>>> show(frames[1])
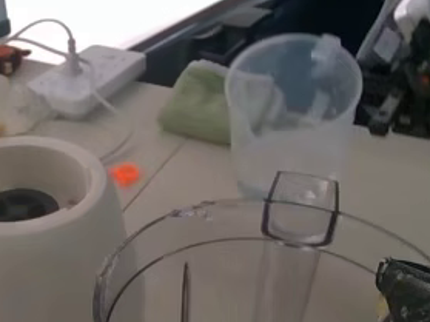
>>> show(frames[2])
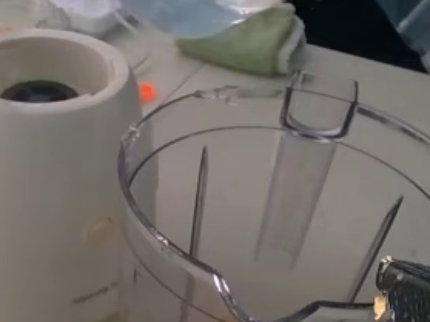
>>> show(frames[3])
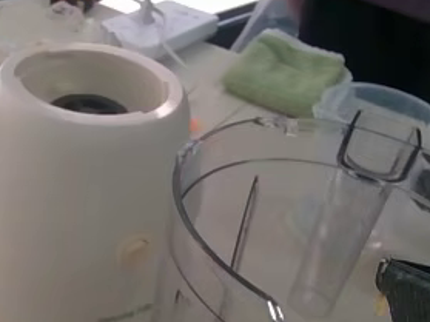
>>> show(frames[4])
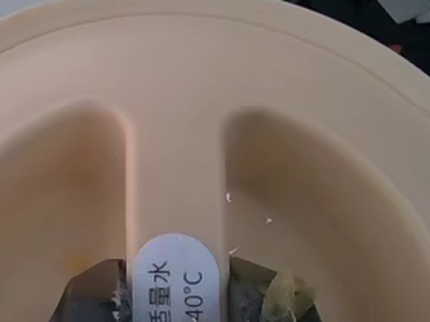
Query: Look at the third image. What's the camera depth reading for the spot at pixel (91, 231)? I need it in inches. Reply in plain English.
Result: Depth: 12.2 in.
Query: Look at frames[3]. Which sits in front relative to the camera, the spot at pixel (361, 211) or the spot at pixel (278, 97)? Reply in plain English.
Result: Closer: the spot at pixel (361, 211)
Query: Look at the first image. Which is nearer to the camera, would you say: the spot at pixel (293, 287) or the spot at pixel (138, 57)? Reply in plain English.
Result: Going with the spot at pixel (293, 287).
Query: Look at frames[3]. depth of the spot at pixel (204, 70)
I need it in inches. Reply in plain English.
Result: Maybe 31.1 in.
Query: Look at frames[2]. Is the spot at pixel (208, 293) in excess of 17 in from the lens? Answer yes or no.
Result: no
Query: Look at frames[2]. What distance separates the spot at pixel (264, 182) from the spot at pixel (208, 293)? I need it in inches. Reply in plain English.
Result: It comes to 4.9 in.
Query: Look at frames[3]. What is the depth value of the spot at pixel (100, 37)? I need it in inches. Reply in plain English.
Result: That's 29.7 in.
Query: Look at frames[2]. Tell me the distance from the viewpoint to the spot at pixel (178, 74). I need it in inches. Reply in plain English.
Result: About 27.0 in from the camera.
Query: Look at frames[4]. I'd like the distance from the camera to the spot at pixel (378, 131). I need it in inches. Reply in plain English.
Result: Somewhere near 4.5 in.
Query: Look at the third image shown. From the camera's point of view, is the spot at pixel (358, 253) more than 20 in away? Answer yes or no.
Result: no
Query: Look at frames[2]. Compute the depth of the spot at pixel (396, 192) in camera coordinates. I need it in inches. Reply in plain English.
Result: I'd say 10.3 in.
